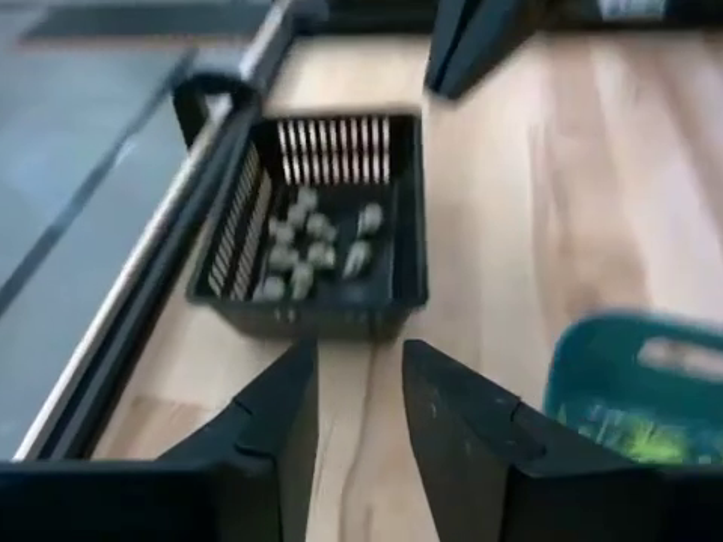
finger-to-slotted black plastic basket at (348, 155) gap (centimeters) = 24.0
